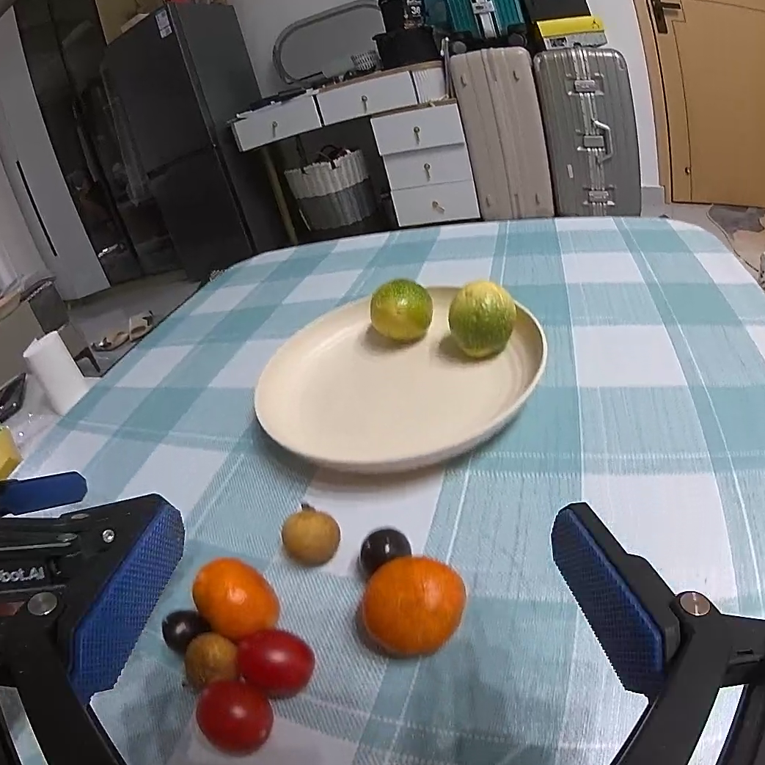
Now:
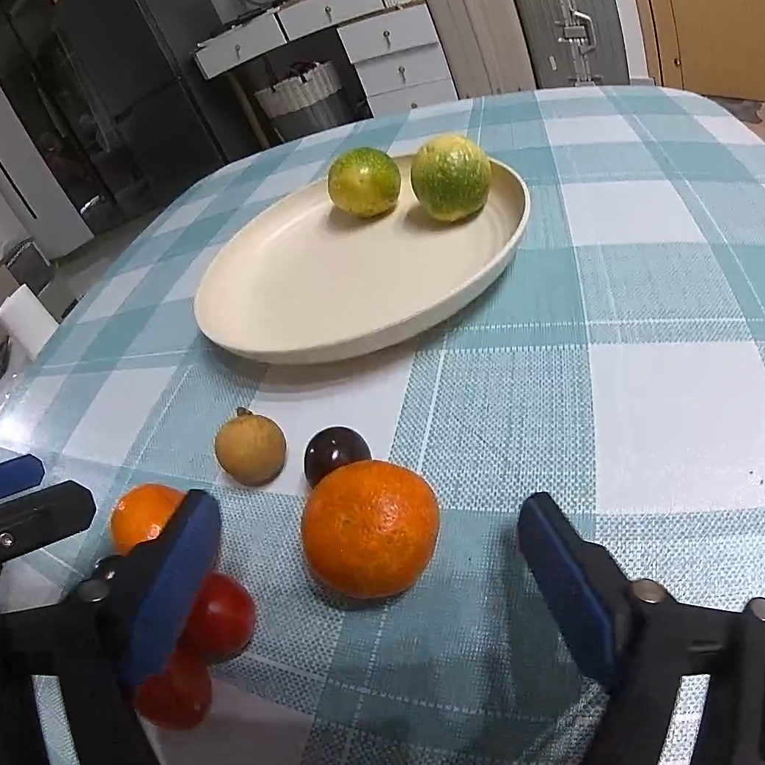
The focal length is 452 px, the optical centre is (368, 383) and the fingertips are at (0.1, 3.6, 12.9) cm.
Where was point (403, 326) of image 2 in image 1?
[439, 452]
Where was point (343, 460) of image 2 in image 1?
[394, 554]
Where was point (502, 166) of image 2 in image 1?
[525, 311]
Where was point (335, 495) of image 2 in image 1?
[394, 579]
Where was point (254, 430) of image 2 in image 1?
[319, 524]
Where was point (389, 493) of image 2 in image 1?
[435, 580]
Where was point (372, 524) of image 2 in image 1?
[423, 600]
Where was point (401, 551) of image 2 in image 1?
[441, 621]
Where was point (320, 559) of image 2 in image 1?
[378, 625]
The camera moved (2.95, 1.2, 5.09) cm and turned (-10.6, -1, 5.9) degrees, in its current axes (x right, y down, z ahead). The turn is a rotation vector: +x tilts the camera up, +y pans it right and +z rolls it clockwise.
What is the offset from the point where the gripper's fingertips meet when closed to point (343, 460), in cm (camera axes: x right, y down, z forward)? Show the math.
Match in image 1: (394, 554)
Lens distortion: small
Corrected for the turn = (394, 554) rotated by (10.6, 1, -5.9) degrees = (413, 460)
Parallax in x = 413 - 343 = 70 px
Pixels from centre = 413 - 368 = 45 px
Depth = (focal length * move right - pixels from centre * move ahead) / parallax = (452 * 2.95 - 45 * 5.09) / 70 = (1333.4 - 229.05) / 70 = 1104.35 / 70 = 15.8 cm
Right of the camera = (x - centre x) * depth / focal length = (343 - 368) * 15.8 / 452 = -0.9 cm
Down from the camera = (y - centre y) * depth / focal length = (460 - 383) * 15.8 / 452 = 2.7 cm
Offset = (right, down, depth) - fingertips = (-0.9, 2.7, 15.8) - (0.1, 3.6, 12.9) = (-1.0, -0.9, 2.9) cm
Between the fingers? no
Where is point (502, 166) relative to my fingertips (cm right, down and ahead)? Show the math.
Match in image 1: (525, 311)
Lens distortion: too large to triangulate
Depth by eye: about 23.9 cm
Right of the camera: about 8.0 cm
Down from the camera: about -12.9 cm
Offset = (right, down, depth) - fingertips = (8.0, -12.9, 23.9) - (0.1, 3.6, 12.9) = (7.9, -16.5, 11.0) cm
Between the fingers? no
